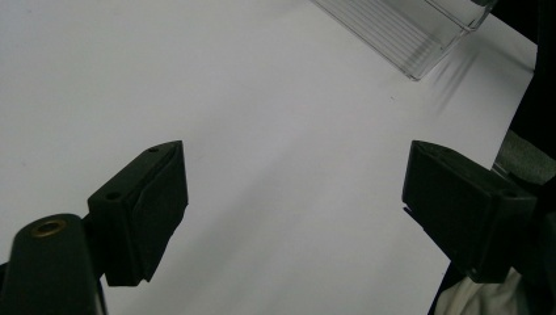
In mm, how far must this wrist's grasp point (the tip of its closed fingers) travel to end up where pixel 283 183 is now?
110

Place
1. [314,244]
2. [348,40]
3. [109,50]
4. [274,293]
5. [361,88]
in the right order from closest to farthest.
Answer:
[274,293] → [314,244] → [109,50] → [361,88] → [348,40]

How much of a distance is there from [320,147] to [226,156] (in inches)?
3.20

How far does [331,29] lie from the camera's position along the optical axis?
31.8cm

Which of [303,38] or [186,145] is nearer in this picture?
[186,145]

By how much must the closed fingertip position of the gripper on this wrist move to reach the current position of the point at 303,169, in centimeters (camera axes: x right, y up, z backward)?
(1.1, -0.4, -11.8)

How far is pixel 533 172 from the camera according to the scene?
125.0 cm

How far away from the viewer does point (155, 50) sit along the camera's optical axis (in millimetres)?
246

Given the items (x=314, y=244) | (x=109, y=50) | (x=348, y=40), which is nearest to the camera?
(x=314, y=244)

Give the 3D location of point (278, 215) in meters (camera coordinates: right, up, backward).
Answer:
(0.002, -0.043, -0.209)

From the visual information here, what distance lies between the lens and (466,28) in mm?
250

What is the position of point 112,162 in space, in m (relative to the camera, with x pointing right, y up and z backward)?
(-0.114, -0.004, -0.195)

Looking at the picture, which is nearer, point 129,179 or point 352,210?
point 129,179

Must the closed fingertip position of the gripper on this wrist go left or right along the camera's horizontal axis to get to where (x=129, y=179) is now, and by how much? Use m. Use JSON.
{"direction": "left", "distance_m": 0.050}

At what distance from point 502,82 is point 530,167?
124.6 cm

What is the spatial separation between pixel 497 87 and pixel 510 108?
0.03 m

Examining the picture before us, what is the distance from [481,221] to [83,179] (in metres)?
0.21

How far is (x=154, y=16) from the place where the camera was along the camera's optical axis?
0.26 metres

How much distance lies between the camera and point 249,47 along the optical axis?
27.5 cm

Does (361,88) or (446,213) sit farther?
(361,88)

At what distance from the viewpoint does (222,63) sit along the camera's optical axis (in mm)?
258

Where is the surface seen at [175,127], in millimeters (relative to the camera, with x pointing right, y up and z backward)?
(-78, 22, -218)

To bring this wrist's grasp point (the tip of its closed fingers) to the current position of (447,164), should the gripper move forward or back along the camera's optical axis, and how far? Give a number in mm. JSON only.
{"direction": "back", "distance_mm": 30}

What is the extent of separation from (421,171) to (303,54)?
22.7 cm

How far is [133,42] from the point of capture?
243 millimetres

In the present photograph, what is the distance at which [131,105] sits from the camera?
0.22 meters

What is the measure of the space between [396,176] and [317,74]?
12.3cm
